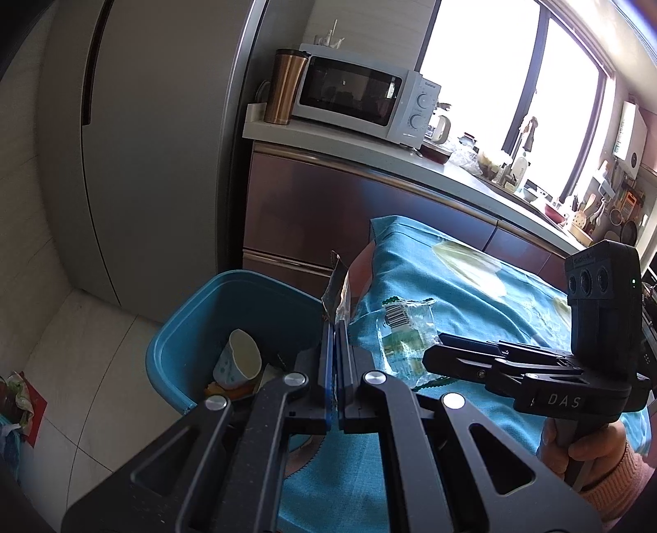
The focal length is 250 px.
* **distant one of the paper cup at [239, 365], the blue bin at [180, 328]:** the paper cup
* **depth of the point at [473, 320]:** 279 millimeters
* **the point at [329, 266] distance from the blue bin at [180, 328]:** 539 millimeters
